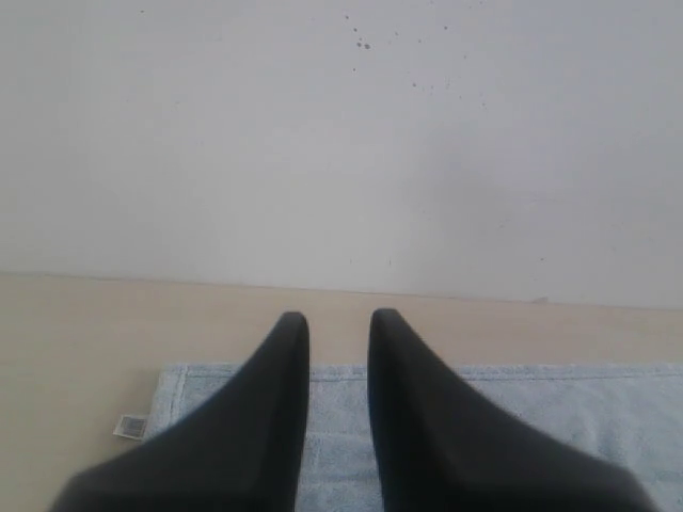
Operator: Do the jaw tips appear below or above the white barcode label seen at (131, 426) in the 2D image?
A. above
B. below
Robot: A. above
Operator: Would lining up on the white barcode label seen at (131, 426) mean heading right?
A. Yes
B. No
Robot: B. No
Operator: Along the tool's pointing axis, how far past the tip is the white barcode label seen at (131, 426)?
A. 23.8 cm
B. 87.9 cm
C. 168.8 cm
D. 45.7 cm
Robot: A. 23.8 cm
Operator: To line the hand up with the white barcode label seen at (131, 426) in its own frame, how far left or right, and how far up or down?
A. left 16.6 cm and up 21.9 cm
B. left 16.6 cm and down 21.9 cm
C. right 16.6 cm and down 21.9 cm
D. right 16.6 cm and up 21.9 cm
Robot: B. left 16.6 cm and down 21.9 cm
